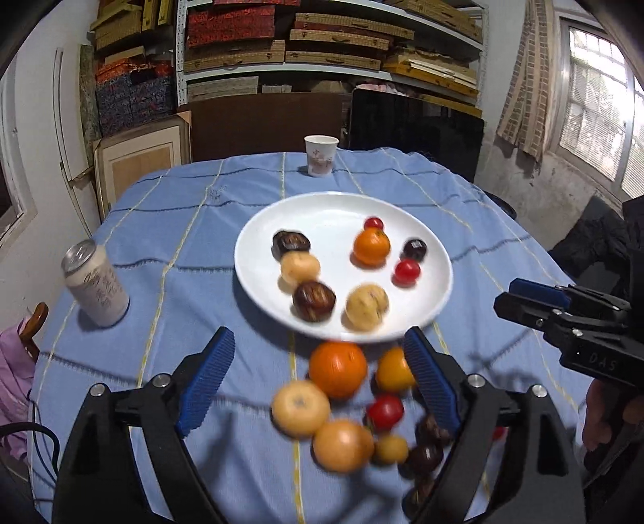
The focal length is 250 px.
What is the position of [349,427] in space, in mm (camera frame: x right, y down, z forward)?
(21, 112, 146)

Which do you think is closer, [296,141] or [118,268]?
[118,268]

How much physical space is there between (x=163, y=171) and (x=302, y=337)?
0.598 m

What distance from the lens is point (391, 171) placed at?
573mm

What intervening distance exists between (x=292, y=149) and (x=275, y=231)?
109.9 centimetres

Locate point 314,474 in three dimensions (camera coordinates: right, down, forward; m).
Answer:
(-0.003, 0.154, 0.136)

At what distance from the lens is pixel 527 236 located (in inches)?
15.05

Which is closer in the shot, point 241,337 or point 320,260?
point 241,337

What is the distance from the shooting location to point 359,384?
0.174 meters

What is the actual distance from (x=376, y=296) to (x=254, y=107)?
1270 millimetres

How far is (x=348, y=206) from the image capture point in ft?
1.222

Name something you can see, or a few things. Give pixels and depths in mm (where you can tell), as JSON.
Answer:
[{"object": "red tomato", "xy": [385, 411], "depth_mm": 158}, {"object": "white plate", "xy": [335, 204], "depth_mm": 372}, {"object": "pale fruit", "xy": [300, 408], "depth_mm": 153}, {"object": "drink can", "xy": [96, 287]}, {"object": "paper cup", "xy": [320, 154], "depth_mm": 480}]

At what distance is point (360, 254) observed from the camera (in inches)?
11.27

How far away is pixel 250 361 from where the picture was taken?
205 millimetres

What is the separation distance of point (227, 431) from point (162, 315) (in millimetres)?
148

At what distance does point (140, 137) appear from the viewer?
93.5 centimetres

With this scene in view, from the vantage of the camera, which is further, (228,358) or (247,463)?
(247,463)

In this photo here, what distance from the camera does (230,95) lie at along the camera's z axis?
103.5 cm
